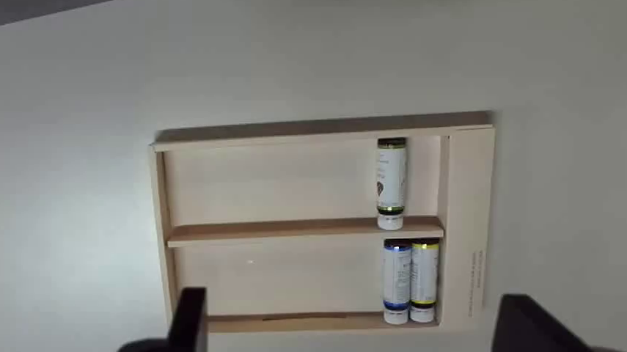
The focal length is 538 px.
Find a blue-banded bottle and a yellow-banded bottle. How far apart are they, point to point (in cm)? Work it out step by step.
Blue-banded bottle: pixel (397, 277), depth ≈ 48.1 cm
Yellow-banded bottle: pixel (425, 275), depth ≈ 47.8 cm
Difference across the image ≈ 2.5 cm
Depth difference = 48.1 − 47.8 = 0.3 cm
Distance = √(difference across the image² + depth difference²) = √(2.5² + 0.3²) = 2.5 cm
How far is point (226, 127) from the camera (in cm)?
46.6
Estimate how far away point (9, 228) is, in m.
0.497
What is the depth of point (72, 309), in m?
0.522
